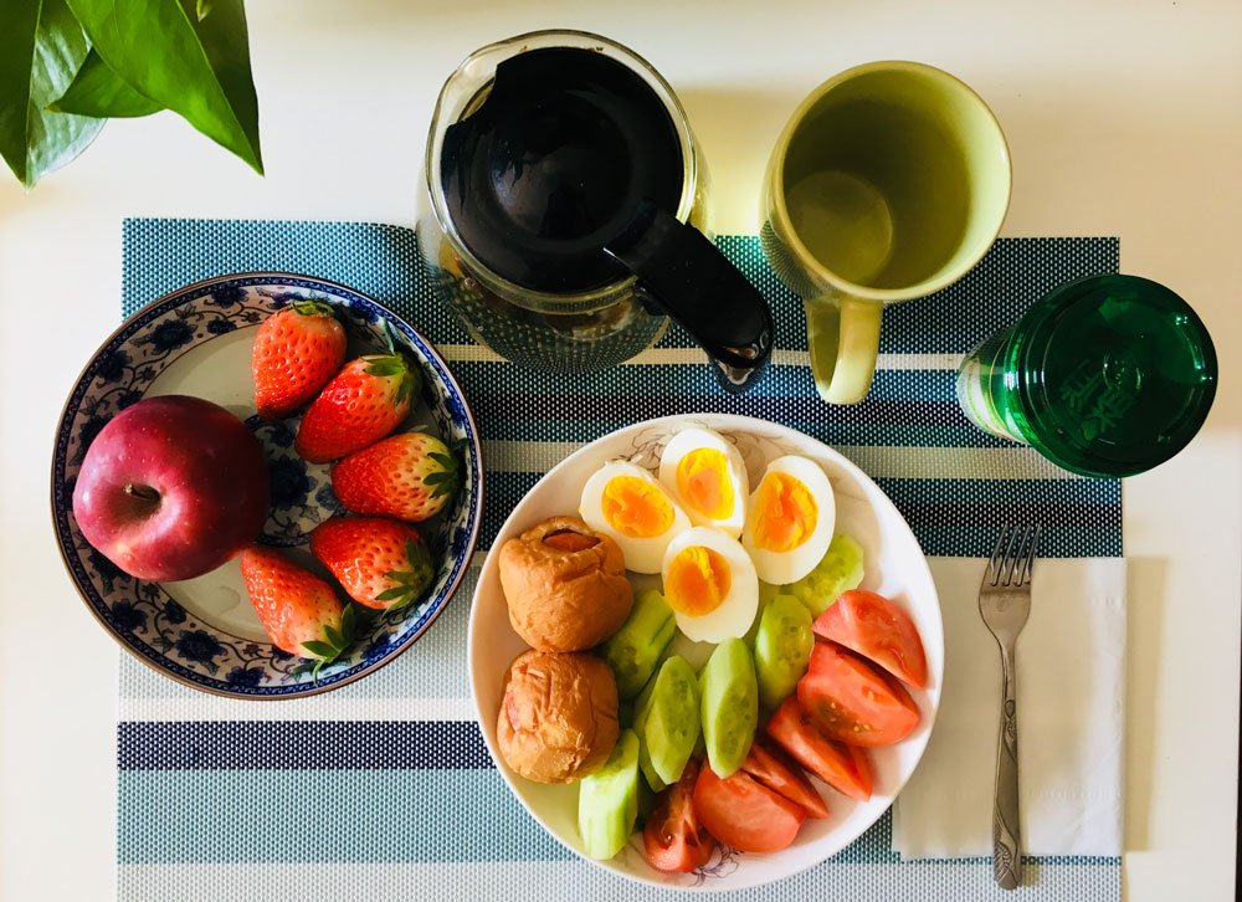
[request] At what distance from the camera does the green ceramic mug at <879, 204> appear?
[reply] 0.544 metres
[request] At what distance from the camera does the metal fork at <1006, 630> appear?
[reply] 0.563 metres
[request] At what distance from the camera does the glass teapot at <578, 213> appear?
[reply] 0.463 metres
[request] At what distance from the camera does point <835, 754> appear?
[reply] 0.539 metres
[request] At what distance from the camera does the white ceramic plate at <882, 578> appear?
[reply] 0.558 metres
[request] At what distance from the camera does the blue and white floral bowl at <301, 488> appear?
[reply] 0.562 metres
